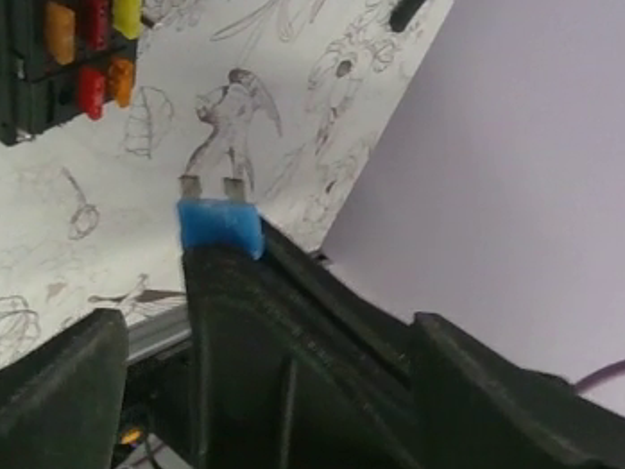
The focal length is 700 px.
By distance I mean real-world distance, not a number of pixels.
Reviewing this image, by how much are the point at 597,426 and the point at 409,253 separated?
0.636 m

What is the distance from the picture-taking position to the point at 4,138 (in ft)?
0.863

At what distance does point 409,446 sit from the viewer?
0.550 feet

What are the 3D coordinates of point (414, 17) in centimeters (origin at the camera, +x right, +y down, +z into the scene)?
(8.2, -17.7, 57.5)

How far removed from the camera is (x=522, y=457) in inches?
3.28

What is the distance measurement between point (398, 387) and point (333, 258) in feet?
1.910

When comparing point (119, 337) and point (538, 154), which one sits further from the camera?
point (538, 154)

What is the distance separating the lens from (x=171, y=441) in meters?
0.532

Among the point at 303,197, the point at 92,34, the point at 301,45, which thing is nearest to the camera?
the point at 92,34

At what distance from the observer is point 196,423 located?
184mm

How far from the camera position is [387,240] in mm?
725

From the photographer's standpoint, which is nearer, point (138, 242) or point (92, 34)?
point (92, 34)

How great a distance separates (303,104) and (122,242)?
0.171 meters

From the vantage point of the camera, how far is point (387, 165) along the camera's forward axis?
2.333ft

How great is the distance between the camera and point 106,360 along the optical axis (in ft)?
0.429

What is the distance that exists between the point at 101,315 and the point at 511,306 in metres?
0.594

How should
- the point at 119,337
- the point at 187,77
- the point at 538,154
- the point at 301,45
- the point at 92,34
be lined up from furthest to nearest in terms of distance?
the point at 538,154 → the point at 301,45 → the point at 187,77 → the point at 92,34 → the point at 119,337

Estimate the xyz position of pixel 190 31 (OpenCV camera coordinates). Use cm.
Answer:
(-5.9, -9.7, 33.3)

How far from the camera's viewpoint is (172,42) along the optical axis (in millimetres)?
325

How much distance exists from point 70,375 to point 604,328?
2.034 feet

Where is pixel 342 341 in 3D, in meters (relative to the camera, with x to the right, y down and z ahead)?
(0.007, 0.025, 0.164)

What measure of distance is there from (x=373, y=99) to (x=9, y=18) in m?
0.413

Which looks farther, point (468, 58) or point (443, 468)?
point (468, 58)
